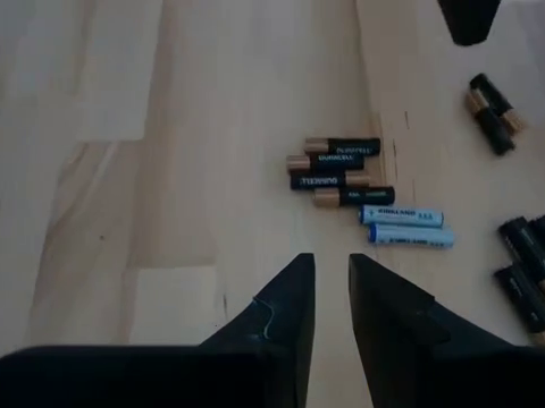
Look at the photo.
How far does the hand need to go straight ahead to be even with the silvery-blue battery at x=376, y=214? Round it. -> I'd say 8 cm.
